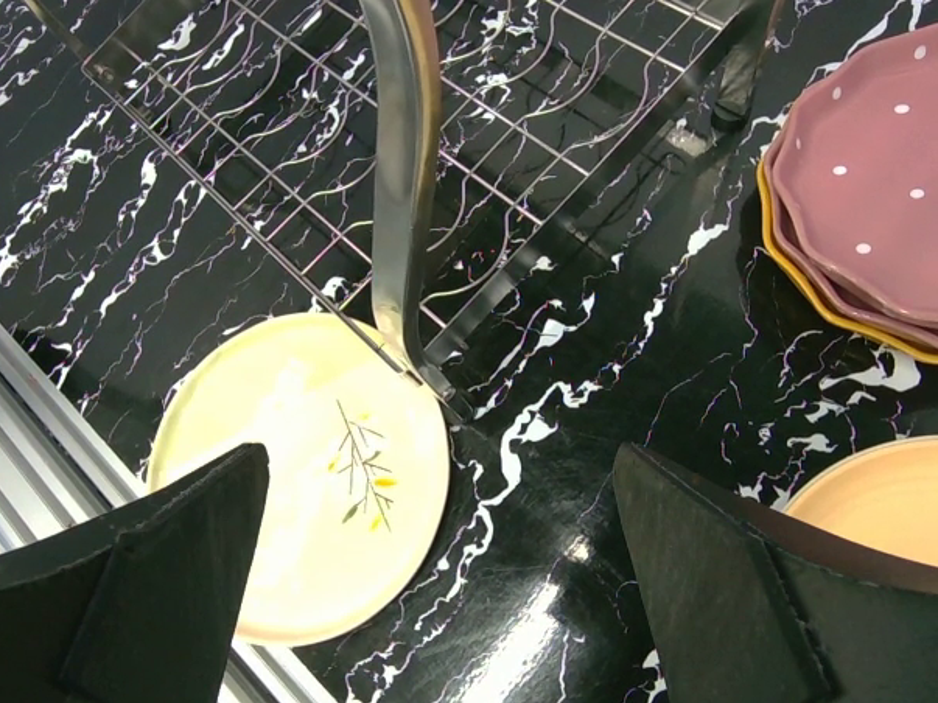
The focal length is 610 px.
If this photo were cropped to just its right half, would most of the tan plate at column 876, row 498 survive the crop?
yes
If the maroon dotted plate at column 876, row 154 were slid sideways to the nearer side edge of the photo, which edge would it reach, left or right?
right
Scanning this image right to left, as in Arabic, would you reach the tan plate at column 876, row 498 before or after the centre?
before
